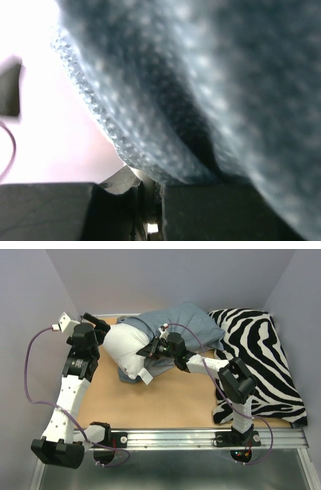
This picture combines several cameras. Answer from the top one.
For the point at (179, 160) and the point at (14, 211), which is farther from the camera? My answer is the point at (179, 160).
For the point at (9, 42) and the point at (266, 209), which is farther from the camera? My answer is the point at (9, 42).
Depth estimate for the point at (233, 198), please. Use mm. Roughly 29 mm from the viewpoint.
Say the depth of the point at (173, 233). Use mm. 31 mm.
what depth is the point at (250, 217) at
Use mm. Its depth is about 28 mm.
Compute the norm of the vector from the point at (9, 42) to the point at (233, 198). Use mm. Best guess: 550 mm.
